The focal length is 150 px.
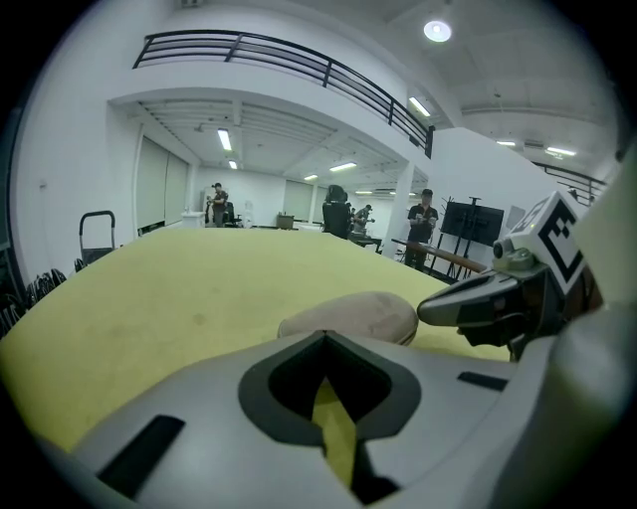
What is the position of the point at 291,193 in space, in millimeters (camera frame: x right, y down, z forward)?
(-1166, -2467, 5560)

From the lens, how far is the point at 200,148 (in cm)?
339.9

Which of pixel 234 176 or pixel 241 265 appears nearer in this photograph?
pixel 241 265

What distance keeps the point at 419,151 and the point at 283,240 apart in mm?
3926

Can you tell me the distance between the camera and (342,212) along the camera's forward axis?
158.4cm

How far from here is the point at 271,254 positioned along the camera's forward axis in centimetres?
44.5

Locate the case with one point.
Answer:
[351, 316]

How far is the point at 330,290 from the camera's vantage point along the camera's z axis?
0.288 meters

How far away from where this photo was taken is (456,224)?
92.87 inches

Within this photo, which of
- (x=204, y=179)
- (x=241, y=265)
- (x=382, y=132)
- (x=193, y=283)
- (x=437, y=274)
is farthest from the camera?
(x=204, y=179)

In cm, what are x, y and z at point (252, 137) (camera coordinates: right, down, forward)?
(-170.4, -295.4, 296.7)

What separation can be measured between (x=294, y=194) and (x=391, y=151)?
400.3cm

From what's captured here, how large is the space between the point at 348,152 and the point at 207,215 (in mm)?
5160

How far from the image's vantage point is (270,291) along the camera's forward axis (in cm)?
25.1

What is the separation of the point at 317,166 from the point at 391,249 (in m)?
3.744

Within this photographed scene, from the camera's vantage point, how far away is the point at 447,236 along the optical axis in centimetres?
263.4

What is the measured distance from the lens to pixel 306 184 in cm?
560.8
